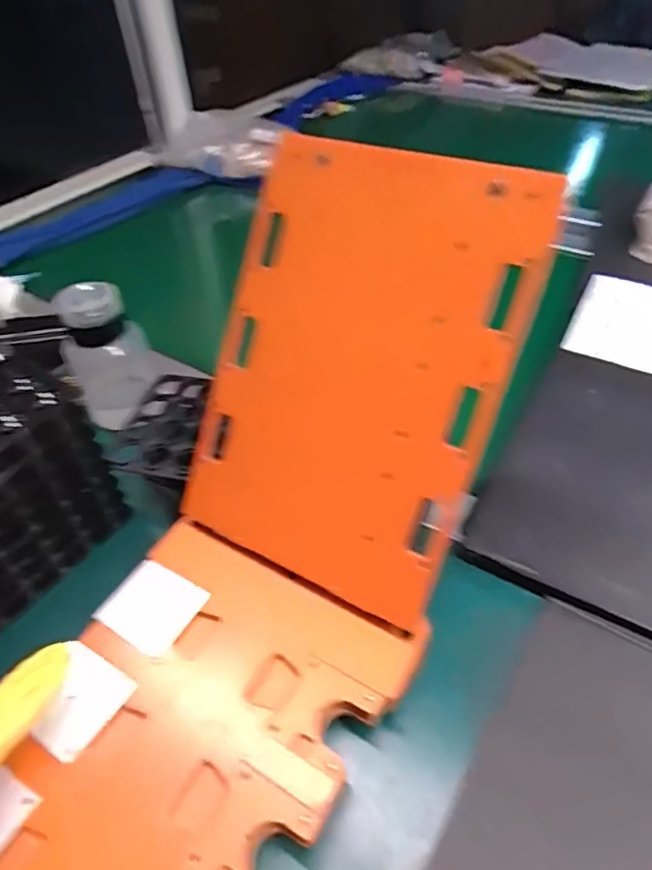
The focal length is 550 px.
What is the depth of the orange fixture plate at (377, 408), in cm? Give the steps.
Edges: (441, 155), (298, 579)
True span ≈ 24.3 cm
Apparent span = sqrt((441 - 298)^2 + (579 - 155)^2) = 447 px
Distance from the camera = focal length * true span / apparent span = 550 * 24.3 / 447 = 29.9 cm
